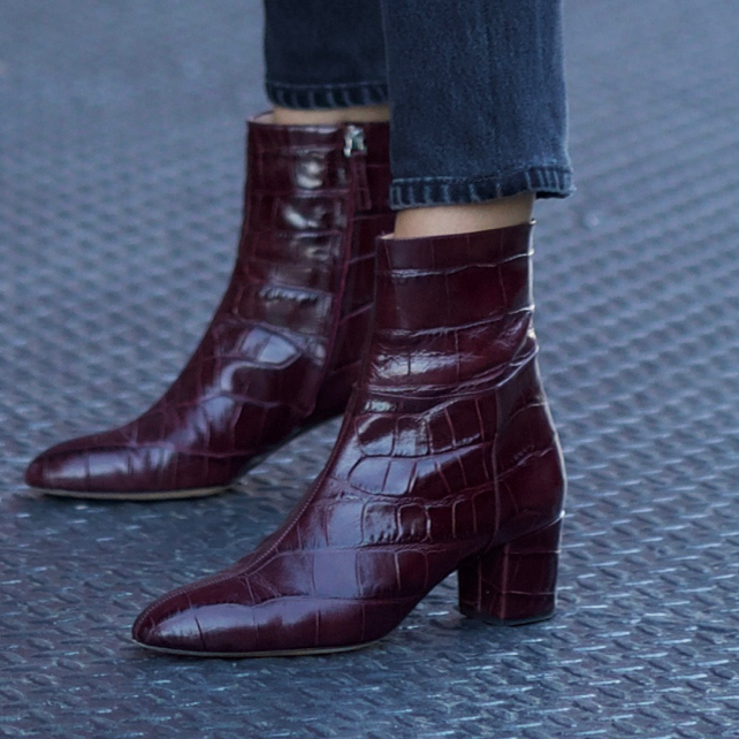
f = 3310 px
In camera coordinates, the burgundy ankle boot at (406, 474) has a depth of 6.1 ft.
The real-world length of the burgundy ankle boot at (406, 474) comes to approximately 0.9 ft.
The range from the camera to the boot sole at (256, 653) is 6.1 ft.
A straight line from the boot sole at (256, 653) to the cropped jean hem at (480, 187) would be 1.0 ft long.
